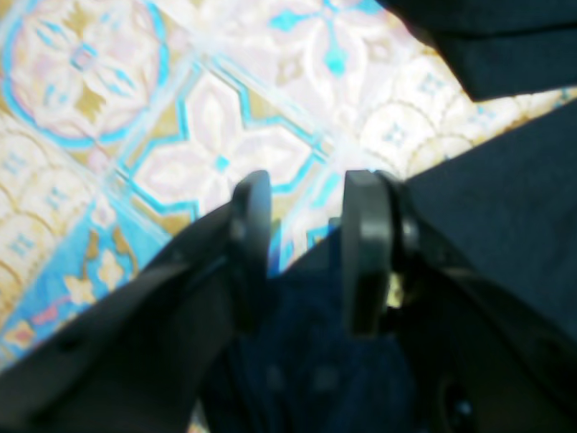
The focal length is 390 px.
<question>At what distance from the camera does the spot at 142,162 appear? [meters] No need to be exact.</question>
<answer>The depth of the spot at 142,162 is 0.20 m.</answer>
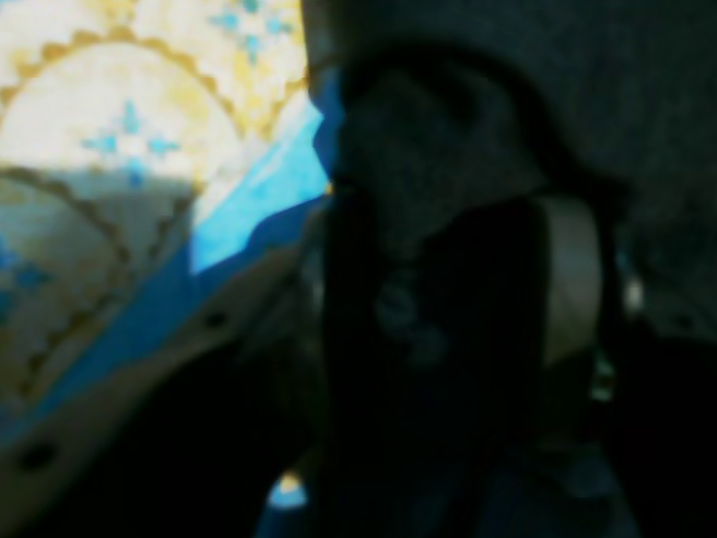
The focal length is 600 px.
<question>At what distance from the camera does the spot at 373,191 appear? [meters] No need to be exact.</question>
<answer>The depth of the spot at 373,191 is 0.10 m.</answer>
